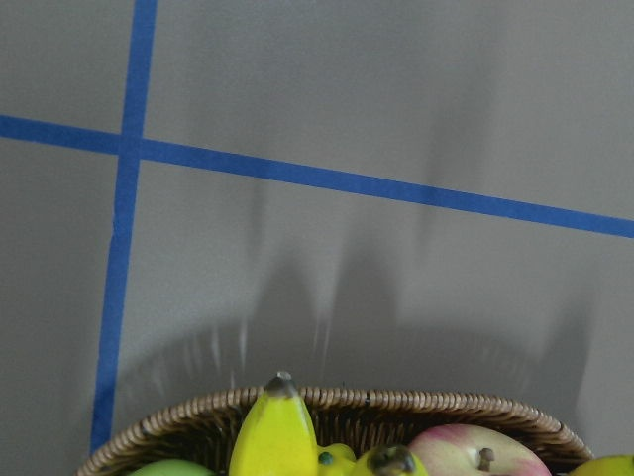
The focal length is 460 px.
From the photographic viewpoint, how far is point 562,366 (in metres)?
0.28

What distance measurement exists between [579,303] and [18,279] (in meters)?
0.31

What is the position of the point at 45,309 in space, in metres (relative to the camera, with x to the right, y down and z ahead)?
(-0.136, 0.037, 0.227)

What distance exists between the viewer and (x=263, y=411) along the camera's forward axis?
178 mm

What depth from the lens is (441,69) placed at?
23.5 centimetres

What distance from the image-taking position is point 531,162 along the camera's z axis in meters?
0.25

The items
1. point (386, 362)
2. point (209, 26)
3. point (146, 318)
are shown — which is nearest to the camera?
point (209, 26)

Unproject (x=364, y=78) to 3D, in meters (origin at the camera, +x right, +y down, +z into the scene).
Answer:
(0.024, -0.079, 0.230)

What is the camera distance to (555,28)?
0.24 metres

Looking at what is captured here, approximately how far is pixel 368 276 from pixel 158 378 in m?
0.12

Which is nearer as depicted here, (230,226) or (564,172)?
(230,226)

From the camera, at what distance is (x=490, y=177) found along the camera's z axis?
249 millimetres

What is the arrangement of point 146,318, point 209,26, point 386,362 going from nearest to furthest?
point 209,26
point 146,318
point 386,362

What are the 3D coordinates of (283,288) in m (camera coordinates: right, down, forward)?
(-0.018, 0.028, 0.243)

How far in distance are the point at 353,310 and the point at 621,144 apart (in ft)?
0.58

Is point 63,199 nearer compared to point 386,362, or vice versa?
point 63,199

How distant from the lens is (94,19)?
0.681 feet

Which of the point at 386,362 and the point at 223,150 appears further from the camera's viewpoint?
the point at 386,362

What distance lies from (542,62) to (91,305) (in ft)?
0.87

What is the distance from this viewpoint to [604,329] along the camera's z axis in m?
0.28

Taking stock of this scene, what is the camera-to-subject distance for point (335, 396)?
0.21 metres

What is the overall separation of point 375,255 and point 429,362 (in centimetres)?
7.3

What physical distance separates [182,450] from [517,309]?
201 mm
